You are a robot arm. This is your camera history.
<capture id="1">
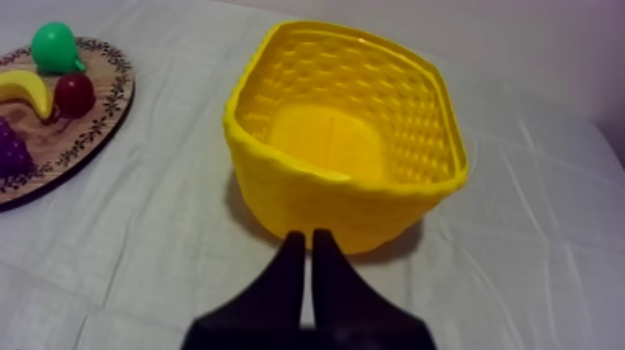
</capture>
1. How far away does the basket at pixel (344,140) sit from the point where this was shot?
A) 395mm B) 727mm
A
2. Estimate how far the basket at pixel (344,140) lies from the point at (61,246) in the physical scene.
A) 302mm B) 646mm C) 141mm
A
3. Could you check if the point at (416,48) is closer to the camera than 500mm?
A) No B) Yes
A
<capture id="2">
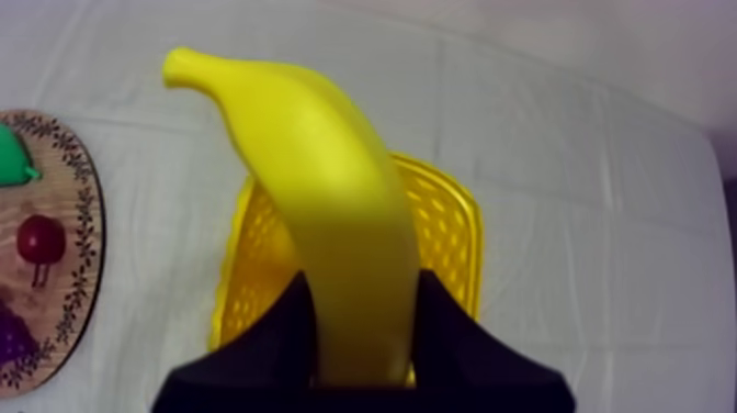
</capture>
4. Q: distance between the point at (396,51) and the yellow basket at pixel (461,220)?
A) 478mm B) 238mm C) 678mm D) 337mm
B
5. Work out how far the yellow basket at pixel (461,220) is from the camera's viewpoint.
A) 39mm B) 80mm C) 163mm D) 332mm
D
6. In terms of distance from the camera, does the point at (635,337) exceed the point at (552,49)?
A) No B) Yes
A
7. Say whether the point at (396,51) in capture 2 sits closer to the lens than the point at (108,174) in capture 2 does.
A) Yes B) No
B
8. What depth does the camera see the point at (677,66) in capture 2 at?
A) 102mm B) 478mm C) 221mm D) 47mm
B
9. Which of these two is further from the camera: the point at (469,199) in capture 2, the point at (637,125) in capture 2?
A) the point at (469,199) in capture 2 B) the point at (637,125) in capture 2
B
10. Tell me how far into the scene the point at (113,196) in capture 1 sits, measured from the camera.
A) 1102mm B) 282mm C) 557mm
B
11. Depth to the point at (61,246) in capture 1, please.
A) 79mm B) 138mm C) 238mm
C
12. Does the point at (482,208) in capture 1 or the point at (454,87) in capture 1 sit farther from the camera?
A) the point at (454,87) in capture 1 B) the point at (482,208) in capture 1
A
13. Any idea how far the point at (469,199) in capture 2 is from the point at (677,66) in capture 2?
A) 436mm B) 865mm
A
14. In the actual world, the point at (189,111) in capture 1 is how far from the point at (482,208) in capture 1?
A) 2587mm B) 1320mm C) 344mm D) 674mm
C
